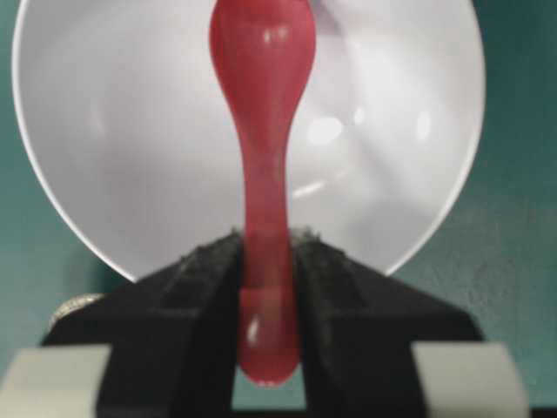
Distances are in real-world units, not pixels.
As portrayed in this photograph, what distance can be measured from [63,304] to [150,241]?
0.349ft

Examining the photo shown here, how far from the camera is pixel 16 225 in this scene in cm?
28.4

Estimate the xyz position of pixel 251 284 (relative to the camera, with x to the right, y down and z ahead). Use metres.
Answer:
(-0.006, 0.017, 0.142)

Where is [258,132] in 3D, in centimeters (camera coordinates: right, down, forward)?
(-0.5, -2.4, 15.8)

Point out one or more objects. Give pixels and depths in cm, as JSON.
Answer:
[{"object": "pink-red spoon", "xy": [262, 104], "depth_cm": 15.9}, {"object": "white bowl", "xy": [114, 148], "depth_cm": 22.2}]

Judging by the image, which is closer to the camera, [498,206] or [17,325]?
[498,206]

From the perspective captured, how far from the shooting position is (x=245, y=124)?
16.0 centimetres

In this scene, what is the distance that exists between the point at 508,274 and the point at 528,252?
0.047 ft

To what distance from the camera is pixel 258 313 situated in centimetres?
13.8

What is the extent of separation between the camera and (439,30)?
0.181 m

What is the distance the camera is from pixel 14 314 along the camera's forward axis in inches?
12.04

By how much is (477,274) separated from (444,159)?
0.100 meters

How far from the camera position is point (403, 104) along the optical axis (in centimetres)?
21.2

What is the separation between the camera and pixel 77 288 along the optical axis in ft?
0.967

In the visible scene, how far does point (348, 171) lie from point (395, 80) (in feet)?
0.135

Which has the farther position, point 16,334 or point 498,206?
point 16,334

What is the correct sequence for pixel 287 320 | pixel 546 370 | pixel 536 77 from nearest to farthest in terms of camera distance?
pixel 287 320 < pixel 536 77 < pixel 546 370

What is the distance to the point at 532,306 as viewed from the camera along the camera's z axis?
27.3 cm
